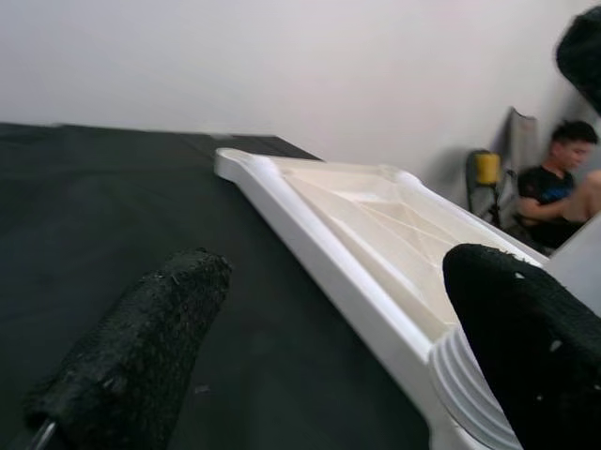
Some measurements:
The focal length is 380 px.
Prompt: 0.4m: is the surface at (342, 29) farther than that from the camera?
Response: yes

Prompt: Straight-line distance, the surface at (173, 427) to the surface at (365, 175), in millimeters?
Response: about 666mm

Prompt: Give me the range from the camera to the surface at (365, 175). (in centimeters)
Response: about 71cm

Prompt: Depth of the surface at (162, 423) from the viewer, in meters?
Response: about 0.07m

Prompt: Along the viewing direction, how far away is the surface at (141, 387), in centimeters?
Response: about 6cm

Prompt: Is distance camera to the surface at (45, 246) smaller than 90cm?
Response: yes

